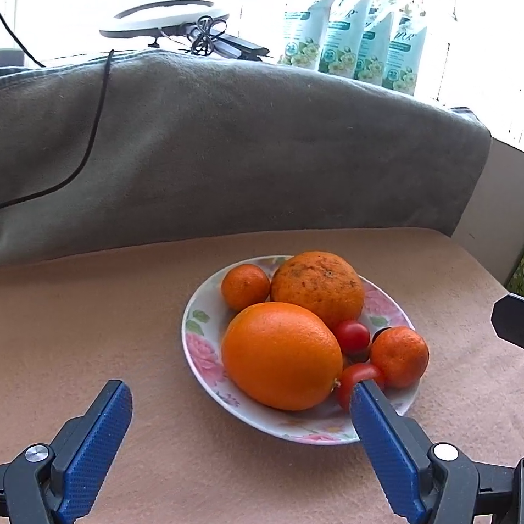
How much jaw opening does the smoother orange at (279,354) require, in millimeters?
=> 71 mm
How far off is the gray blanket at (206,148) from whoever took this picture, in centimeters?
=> 26.6 cm
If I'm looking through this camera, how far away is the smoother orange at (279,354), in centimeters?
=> 18.2 cm
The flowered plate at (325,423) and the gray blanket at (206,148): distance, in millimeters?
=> 230 mm
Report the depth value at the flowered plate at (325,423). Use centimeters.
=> 19.2 cm
